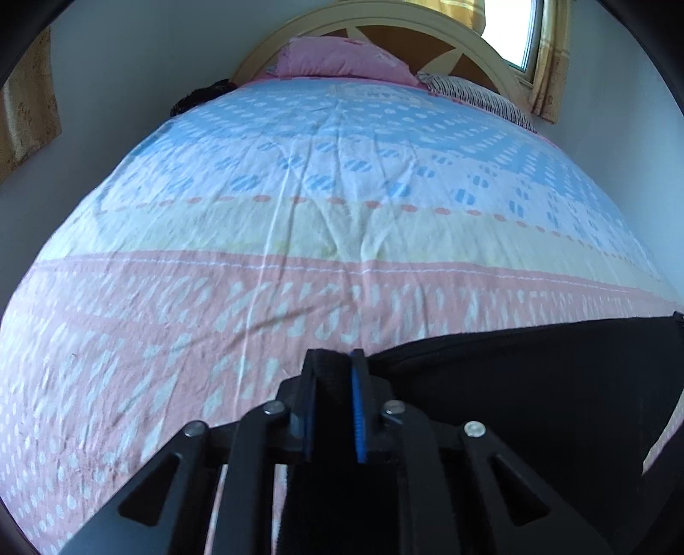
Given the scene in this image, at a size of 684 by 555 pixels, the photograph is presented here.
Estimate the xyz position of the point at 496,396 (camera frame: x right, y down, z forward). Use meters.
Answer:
(0.082, 0.052, 0.105)

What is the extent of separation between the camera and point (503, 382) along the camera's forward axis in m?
0.11

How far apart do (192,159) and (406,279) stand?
280mm

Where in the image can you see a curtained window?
[534,33]

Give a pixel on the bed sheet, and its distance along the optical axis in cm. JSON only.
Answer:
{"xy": [342, 213], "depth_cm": 19.5}

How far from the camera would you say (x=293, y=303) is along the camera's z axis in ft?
0.47

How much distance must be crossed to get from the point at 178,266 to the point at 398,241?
15.3 centimetres

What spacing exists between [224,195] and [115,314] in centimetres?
13.4

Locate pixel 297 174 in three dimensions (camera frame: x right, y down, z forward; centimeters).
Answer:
(-3.4, -11.2, 23.1)

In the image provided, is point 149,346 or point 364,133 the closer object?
point 149,346

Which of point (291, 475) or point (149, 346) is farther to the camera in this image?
point (149, 346)

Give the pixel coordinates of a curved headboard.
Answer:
[483,46]

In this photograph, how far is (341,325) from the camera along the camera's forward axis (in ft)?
0.45

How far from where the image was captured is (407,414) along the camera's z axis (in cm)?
7.1

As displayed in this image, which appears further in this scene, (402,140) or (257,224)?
(402,140)

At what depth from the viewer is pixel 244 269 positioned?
0.505 ft

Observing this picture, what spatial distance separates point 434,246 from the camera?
0.18 metres

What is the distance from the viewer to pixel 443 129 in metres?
0.41

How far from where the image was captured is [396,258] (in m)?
0.17

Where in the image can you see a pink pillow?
(342,59)

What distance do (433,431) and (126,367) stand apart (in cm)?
14.7
